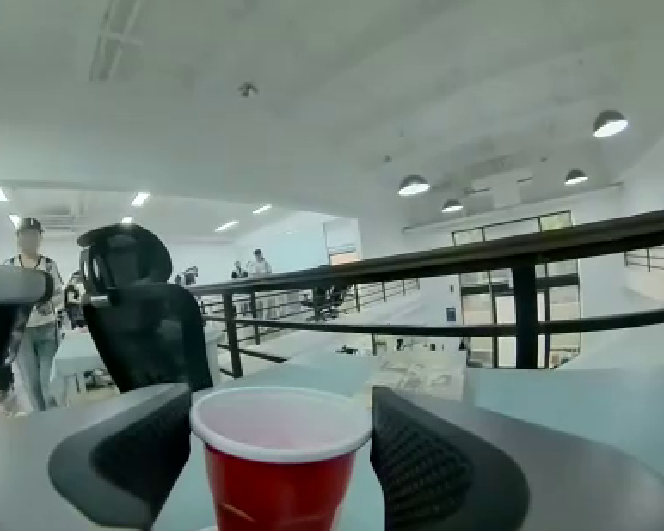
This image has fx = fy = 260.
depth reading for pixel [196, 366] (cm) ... 51
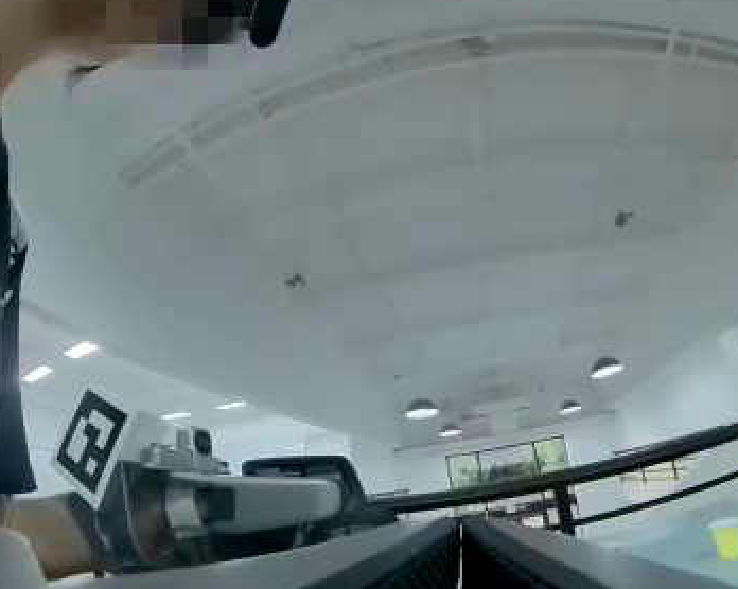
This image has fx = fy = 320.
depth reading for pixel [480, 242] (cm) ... 370
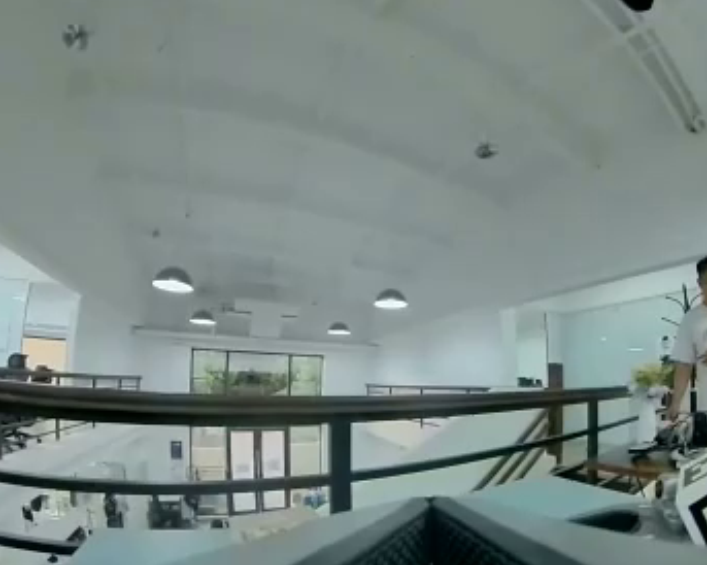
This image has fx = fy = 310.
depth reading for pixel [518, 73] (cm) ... 233
